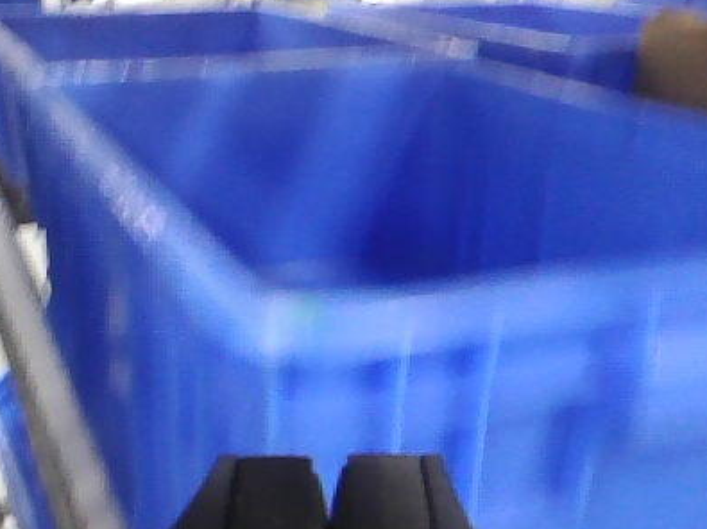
The point at (x=647, y=226) is farther from the camera than the point at (x=620, y=449) by 9.0 in.
From where the picture was taken, the point at (x=702, y=327) is about 10.2 in away.
The point at (x=271, y=504) appears at a camera distance of 3.9 in.
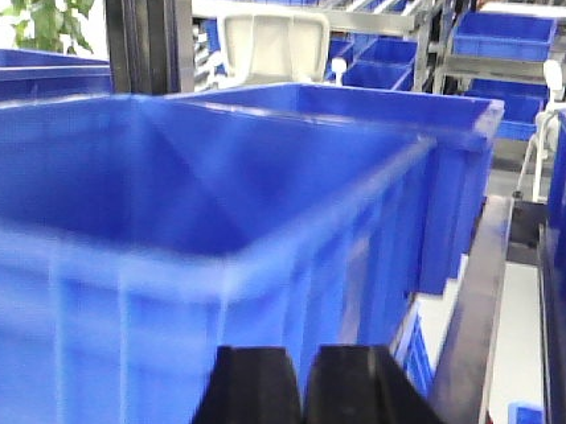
From where the picture was taken, the point at (x=246, y=225) is about 26.0 in away.
The point at (x=385, y=196) appears at a camera distance of 15.3 in.
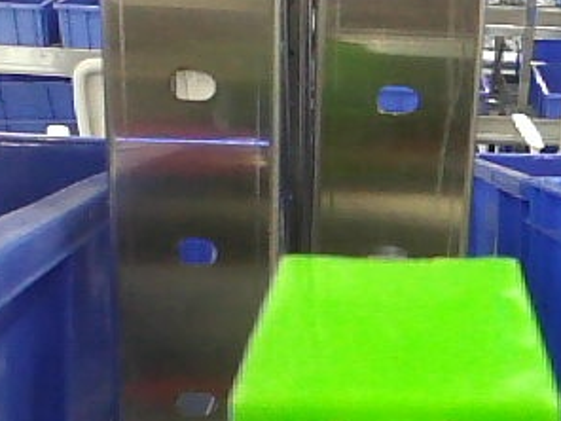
From where the picture was taken, the point at (x=472, y=368) is about 3.6 in away.
The point at (x=196, y=277) appears at a camera distance of 10.7 in.
